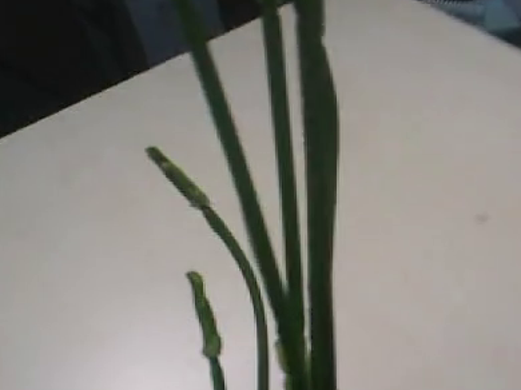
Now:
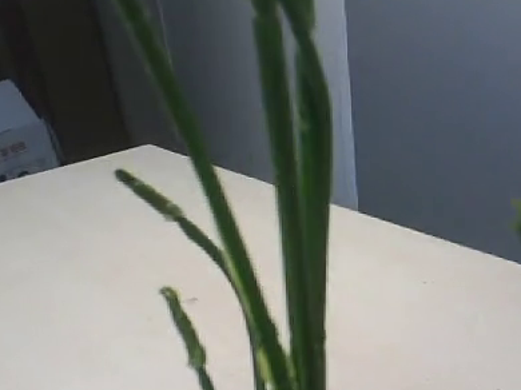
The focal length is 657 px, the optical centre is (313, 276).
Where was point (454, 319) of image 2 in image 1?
out of view
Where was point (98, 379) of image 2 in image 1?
[430, 303]
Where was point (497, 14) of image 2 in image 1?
out of view
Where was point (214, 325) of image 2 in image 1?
[513, 248]
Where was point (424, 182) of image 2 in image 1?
out of view
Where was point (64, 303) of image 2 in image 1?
[360, 209]
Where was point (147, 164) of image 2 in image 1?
[361, 10]
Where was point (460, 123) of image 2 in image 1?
out of view
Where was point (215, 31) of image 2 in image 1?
out of view
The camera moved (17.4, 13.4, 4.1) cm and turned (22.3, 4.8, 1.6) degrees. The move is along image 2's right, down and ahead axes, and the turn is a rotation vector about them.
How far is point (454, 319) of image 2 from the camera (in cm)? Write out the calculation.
In image 1: out of view, so can't triangulate
Depth ≈ 41.3 cm
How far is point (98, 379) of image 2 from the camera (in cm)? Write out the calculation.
In image 1: (430, 303)
Lens distortion: small
Without the rotation = (430, 303) rotated by (-22.3, -4.8, -1.6) degrees = (386, 573)
Shift in x = 386 − 98 = 288 px
Pixels from centre = 386 − 313 = 73 px
Depth = (focal length × move right − pixels from centre × move ahead) / shift = (657 × 17.4 − 73 × 4.1) / 288 = (11431.8 − 299.3) / 288 = 11132.5 / 288 = 38.7 cm
